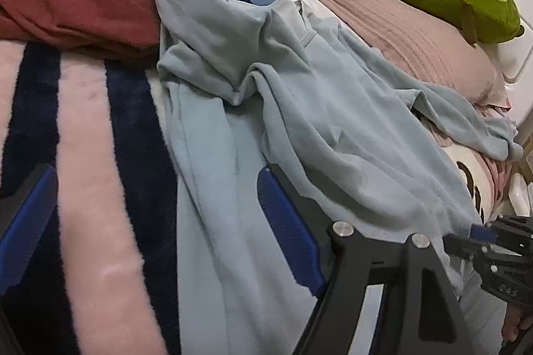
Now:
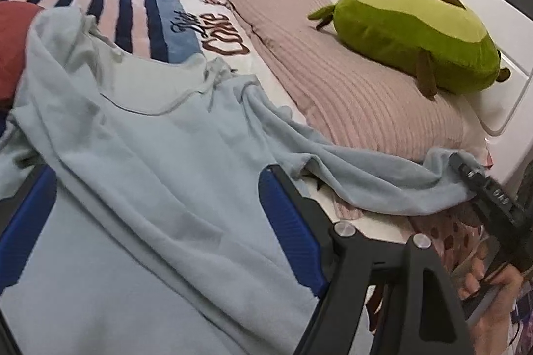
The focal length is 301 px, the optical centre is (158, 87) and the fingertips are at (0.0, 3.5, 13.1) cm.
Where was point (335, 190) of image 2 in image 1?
[434, 121]
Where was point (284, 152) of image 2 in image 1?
[394, 89]
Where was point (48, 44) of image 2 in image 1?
out of view
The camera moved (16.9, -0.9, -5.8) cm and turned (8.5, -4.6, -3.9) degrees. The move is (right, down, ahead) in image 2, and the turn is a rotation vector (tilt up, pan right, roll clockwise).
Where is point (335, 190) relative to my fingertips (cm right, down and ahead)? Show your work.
Match in image 1: (434, 121)
Lens distortion: too large to triangulate
Depth by eye ≈ 27.5 cm
Right of the camera ≈ 19.5 cm
Down from the camera ≈ 11.4 cm
From the fingertips = (right, down, depth) − fingertips = (19.5, 11.4, 27.5) − (0.0, 3.5, 13.1) = (19.5, 7.9, 14.4) cm
Is that point where the fingertips would close? no
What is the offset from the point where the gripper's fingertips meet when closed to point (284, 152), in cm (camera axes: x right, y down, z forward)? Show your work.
Match in image 1: (394, 89)
Lens distortion: too large to triangulate
Depth by eye ≈ 31.6 cm
Right of the camera ≈ 14.3 cm
Down from the camera ≈ 7.4 cm
From the fingertips = (right, down, depth) − fingertips = (14.3, 7.4, 31.6) − (0.0, 3.5, 13.1) = (14.3, 3.9, 18.5) cm
Is that point where the fingertips would close? no
